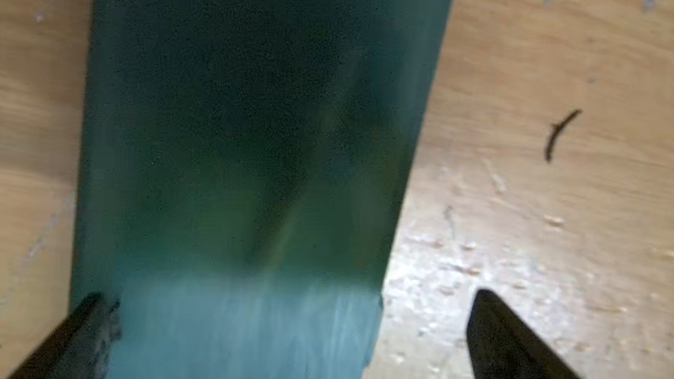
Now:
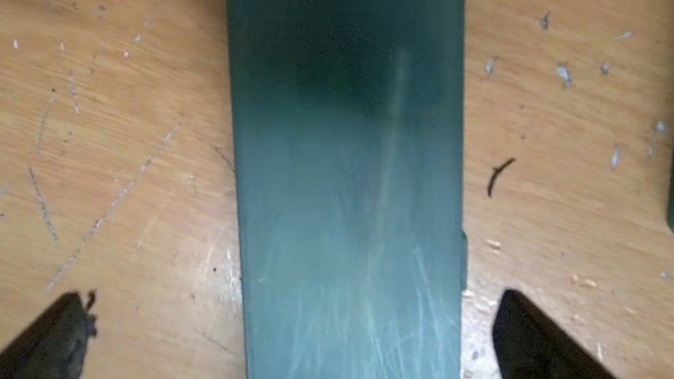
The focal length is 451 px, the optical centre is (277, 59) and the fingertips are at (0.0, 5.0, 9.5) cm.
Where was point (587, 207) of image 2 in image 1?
[669, 162]
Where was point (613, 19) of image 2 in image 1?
out of view
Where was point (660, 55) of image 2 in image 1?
out of view
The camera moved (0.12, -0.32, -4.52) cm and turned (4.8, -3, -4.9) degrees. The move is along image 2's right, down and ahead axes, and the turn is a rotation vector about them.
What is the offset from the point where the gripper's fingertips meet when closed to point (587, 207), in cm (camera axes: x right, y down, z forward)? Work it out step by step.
Same point in image 1: (669, 162)
Lens distortion: small
Without the rotation = (669, 162) rotated by (-4.8, 3, 4.9) degrees = (711, 246)
Disparity in x = 711 - 587 = 124 px
Pixels from centre = 711 - 277 = 434 px
Depth = (focal length * move right - pixels from centre * move ahead) / disparity = (451 * 0.12 - 434 * (-4.52)) / 124 = (54.12 - (-1961.68)) / 124 = 2015.8 / 124 = 16.3 cm
Right of the camera: about 11.2 cm
Down from the camera: about 5.0 cm
From the fingertips = (right, down, depth) - fingertips = (11.2, 5.0, 16.3) - (0.0, 5.0, 9.5) = (11.2, 0.0, 6.8) cm
Would the fingertips close on that exact spot? no
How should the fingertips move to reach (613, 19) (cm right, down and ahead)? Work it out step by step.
Same point in image 1: out of view, so can't triangulate
Estimated depth: about 15.2 cm
Right of the camera = (x - centre x) * depth / focal length = (613 - 277) * 15.2 / 451 = 11.3 cm
Down from the camera = (y - centre y) * depth / focal length = (19 - 59) * 15.2 / 451 = -1.3 cm
From the fingertips = (right, down, depth) - fingertips = (11.3, -1.3, 15.2) - (0.0, 5.0, 9.5) = (11.3, -6.3, 5.7) cm
Would the fingertips close on that exact spot? no
